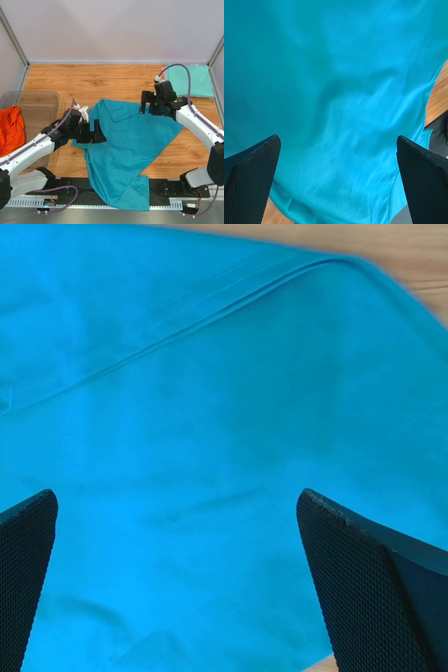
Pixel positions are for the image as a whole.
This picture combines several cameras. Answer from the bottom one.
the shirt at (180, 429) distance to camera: 0.263 m
